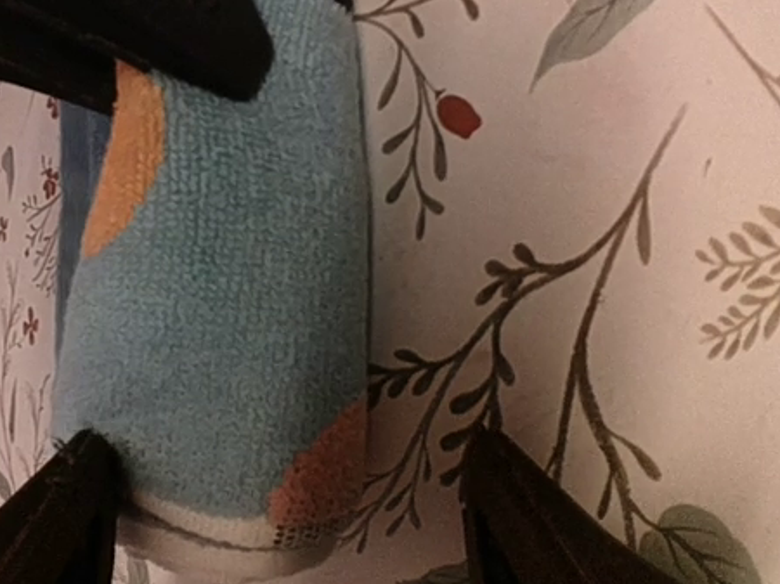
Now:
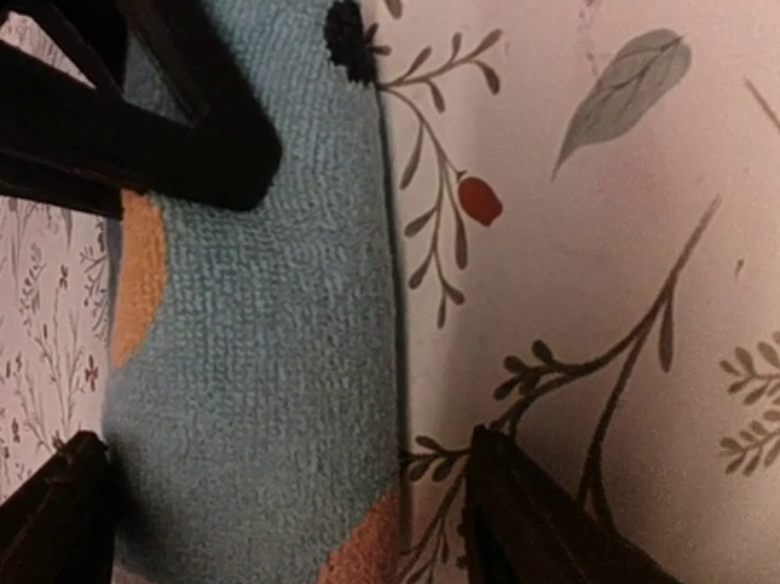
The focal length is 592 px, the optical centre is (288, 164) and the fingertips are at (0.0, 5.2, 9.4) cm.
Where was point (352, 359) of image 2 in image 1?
[334, 255]
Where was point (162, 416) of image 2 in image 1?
[140, 302]
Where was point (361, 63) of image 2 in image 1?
out of view
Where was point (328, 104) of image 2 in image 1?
[317, 18]
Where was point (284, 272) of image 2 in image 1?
[277, 162]
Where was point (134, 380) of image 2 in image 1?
[113, 265]
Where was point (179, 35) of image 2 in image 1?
out of view
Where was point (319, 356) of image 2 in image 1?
[304, 247]
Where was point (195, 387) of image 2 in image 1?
[179, 270]
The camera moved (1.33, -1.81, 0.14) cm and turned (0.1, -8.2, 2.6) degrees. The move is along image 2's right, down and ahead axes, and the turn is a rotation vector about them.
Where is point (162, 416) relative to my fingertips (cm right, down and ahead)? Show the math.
Match in image 1: (140, 302)
Lens distortion: too large to triangulate
Estimated depth ≈ 8.5 cm
Right of the camera ≈ -2.0 cm
Down from the camera ≈ 3.9 cm
From the fingertips = (right, down, depth) - fingertips = (-2.0, 3.9, 8.5) - (0.0, 5.2, 9.4) = (-2.0, -1.3, -0.9) cm
Between the fingers? maybe
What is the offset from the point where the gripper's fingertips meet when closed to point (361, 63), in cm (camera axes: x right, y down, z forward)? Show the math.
Match in image 1: out of view, so can't triangulate
Estimated depth ≈ 11.7 cm
Right of the camera = (x - centre x) × depth / focal length = (361 - 288) × 11.7 / 592 = 1.4 cm
Down from the camera = (y - centre y) × depth / focal length = (63 - 164) × 11.7 / 592 = -2.0 cm
From the fingertips = (right, down, depth) - fingertips = (1.4, -2.0, 11.7) - (0.0, 5.2, 9.4) = (1.4, -7.2, 2.3) cm
Between the fingers? no
